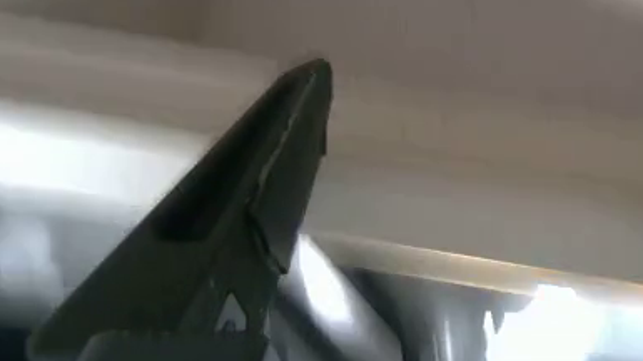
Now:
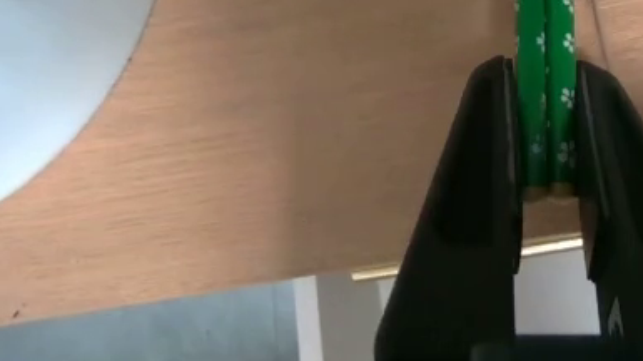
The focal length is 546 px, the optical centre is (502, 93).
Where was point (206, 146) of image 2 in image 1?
out of view
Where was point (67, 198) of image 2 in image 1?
out of view
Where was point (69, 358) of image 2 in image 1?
out of view
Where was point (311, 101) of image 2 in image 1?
out of view
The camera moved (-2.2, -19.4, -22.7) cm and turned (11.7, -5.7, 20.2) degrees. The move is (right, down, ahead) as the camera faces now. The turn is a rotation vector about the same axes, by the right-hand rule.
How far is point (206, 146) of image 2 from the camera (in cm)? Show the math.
In image 1: out of view, so can't triangulate
Depth by eye ≈ 17.2 cm
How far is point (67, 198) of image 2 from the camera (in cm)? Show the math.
In image 1: out of view, so can't triangulate
Depth by eye ≈ 17.4 cm
